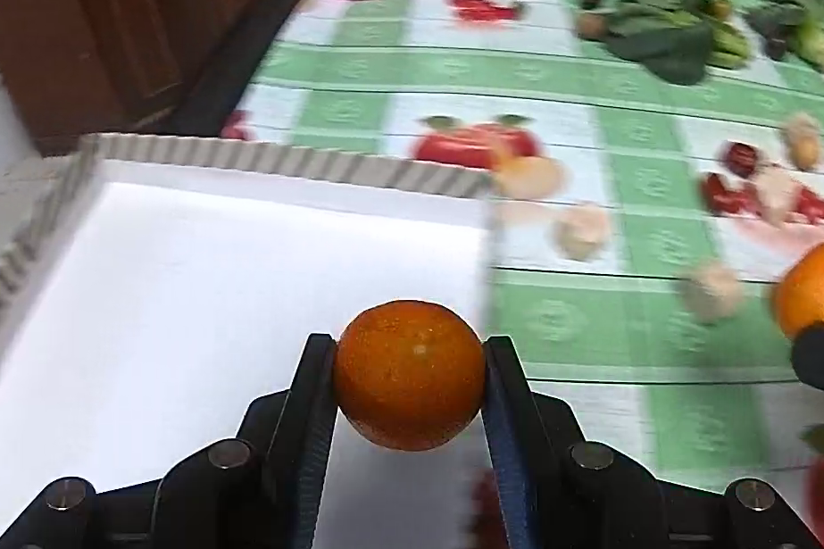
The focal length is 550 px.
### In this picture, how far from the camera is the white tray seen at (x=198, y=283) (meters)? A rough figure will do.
0.25 m

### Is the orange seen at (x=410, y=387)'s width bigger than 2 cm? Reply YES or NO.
YES

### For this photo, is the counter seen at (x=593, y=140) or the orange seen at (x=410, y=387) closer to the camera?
the orange

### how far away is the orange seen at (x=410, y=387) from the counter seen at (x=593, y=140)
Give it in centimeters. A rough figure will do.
27 cm

